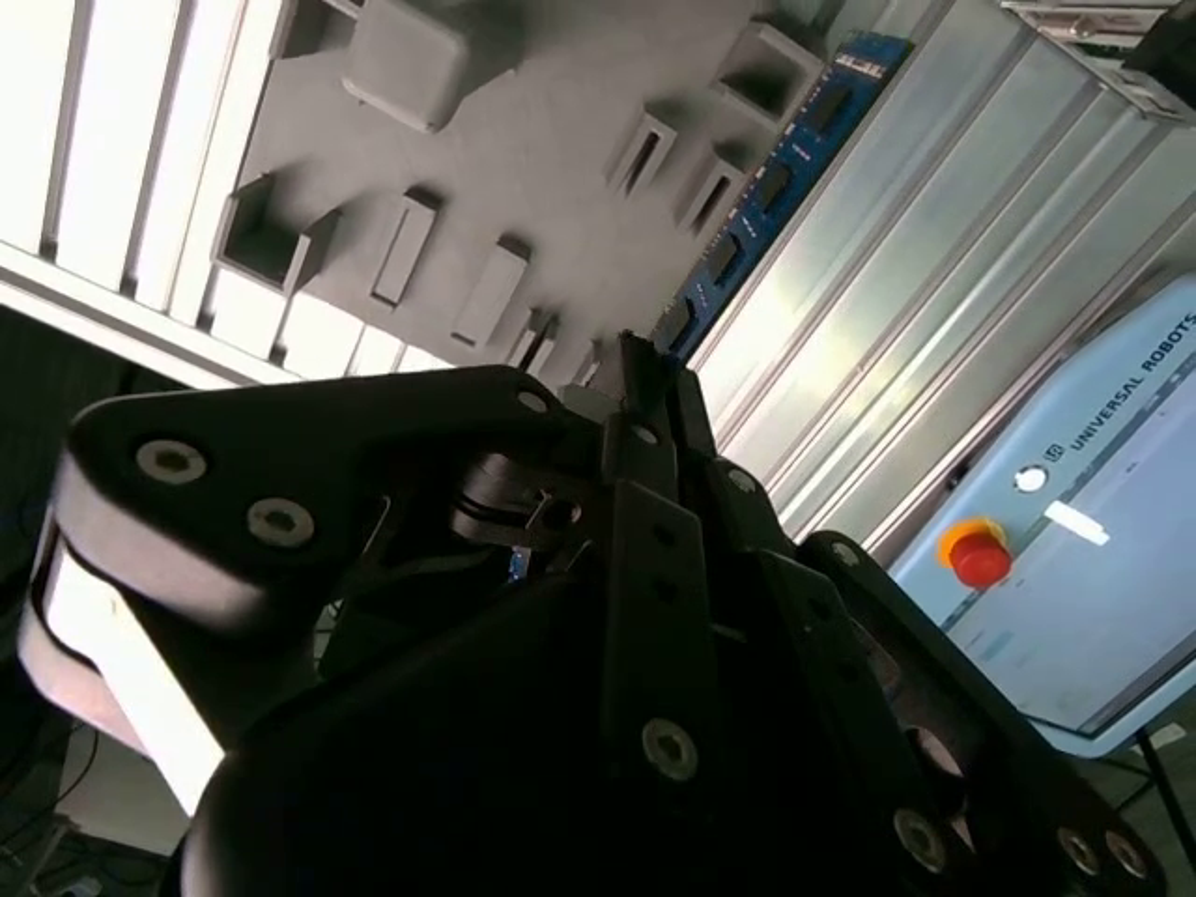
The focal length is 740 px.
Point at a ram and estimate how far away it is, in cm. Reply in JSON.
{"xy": [785, 169], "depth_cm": 14.0}
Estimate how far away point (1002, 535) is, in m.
0.402
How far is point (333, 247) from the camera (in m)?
0.359
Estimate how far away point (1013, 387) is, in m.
0.396
